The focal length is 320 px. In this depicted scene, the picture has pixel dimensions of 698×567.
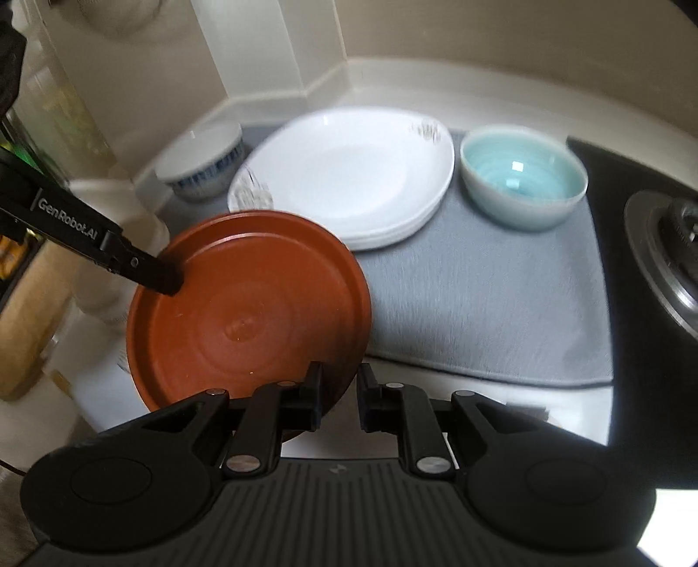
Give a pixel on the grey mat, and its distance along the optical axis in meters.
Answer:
(480, 297), 0.218 meters

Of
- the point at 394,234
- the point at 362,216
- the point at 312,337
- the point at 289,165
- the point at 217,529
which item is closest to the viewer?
the point at 217,529

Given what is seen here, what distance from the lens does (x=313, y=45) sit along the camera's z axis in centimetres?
36.4

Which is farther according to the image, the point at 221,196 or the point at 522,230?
the point at 221,196

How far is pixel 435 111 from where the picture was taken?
389 mm

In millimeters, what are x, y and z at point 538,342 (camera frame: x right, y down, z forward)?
(131, 32, 189)

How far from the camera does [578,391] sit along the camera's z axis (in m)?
0.162

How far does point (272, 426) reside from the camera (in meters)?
0.072

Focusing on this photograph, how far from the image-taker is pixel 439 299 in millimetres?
224

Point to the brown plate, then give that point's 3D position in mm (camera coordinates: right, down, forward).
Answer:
(249,314), at (-49, 11, 170)

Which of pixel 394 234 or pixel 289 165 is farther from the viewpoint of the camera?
pixel 289 165

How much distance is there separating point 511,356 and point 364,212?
0.549ft

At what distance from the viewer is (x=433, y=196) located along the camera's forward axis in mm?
239

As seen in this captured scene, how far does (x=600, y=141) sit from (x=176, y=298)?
0.512 meters

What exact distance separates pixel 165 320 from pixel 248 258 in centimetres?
6.1

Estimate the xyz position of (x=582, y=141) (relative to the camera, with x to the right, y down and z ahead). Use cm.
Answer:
(31.6, -20.0, 30.8)

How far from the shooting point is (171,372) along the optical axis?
15.4cm

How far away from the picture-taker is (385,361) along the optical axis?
0.684 feet

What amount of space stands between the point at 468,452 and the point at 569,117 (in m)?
0.508
